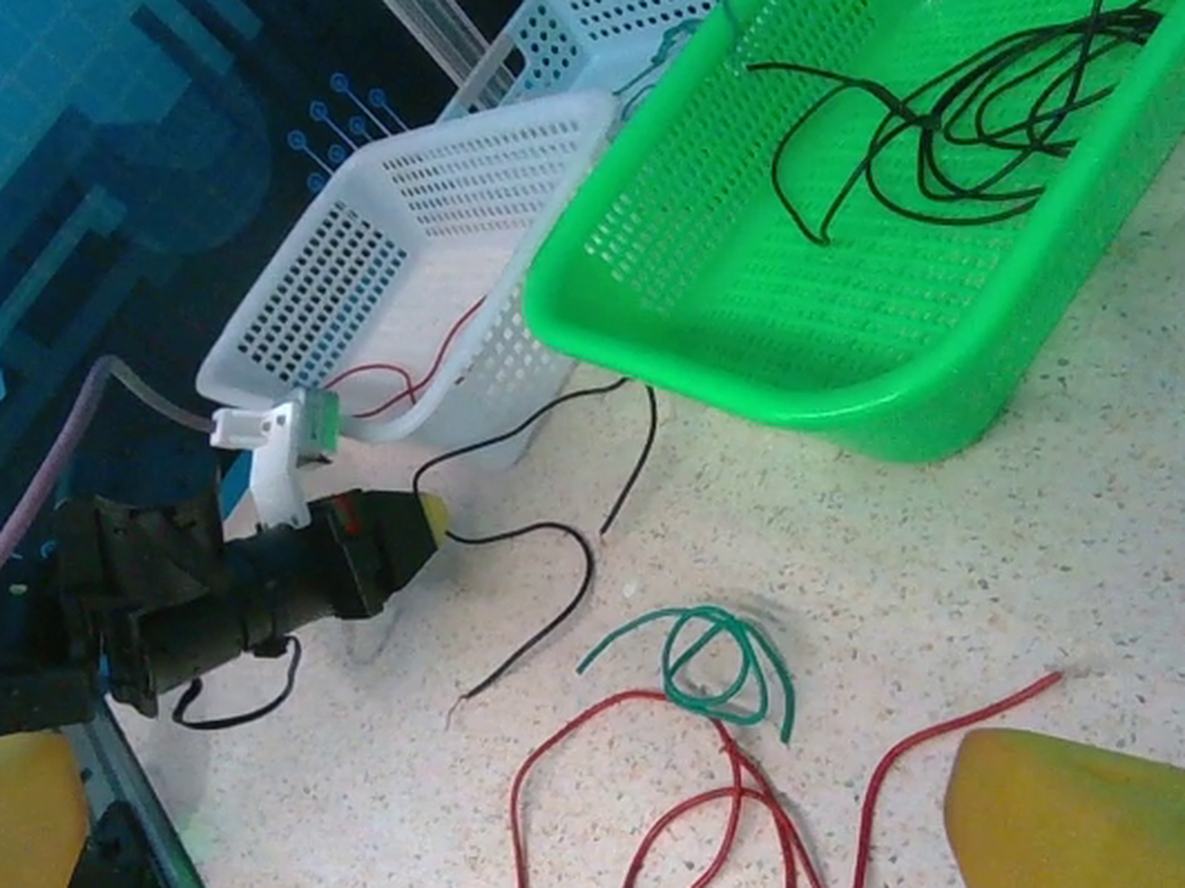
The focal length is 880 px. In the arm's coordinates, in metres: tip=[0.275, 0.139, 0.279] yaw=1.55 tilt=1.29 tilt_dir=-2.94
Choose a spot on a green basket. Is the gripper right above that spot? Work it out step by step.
Green basket: pixel (884, 342)
Spot straight below the gripper: below the image
Error right in the image ≈ 0.037 m
Error up in the image ≈ 0.293 m
Image right, in the arm's axes = (cos(yaw), sin(yaw)) = (cos(1.55), sin(1.55)) = (0.021, 1.000)
Image up, in the arm's axes = (-sin(yaw), cos(yaw)) = (-1.000, 0.021)
Move = error right × image right + error up × image up = 0.037 × (0.021, 1.000) + 0.293 × (-1.000, 0.021) = (-0.292, 0.043) m
Goal = tip + move = (0.275, 0.139) + (-0.292, 0.043) = (-0.017, 0.182) m
Length of the move = √((-0.292)² + 0.043²) = 0.295 m
Lined up (within 0.02 m)? 0.295 ≥ 0.02, so no
